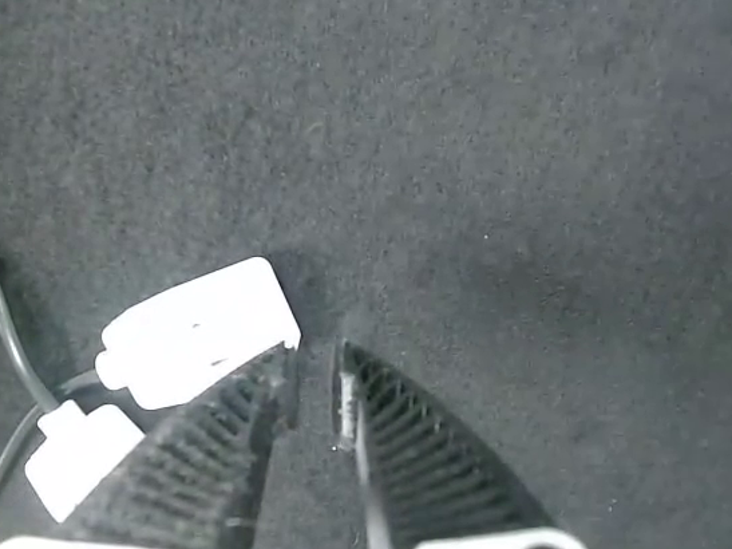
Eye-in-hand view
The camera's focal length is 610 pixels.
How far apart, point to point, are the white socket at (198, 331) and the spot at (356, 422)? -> 6.7 cm
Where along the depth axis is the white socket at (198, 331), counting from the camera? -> 16.4 cm
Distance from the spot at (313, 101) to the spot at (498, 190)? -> 5.9 cm
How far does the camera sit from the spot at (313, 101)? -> 17.2 cm
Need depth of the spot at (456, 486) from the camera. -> 9.3 cm
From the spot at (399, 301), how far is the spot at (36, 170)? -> 11.2 cm
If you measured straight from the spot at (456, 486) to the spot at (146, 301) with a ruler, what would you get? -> 12.0 cm
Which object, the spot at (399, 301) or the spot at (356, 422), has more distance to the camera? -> The spot at (399, 301)
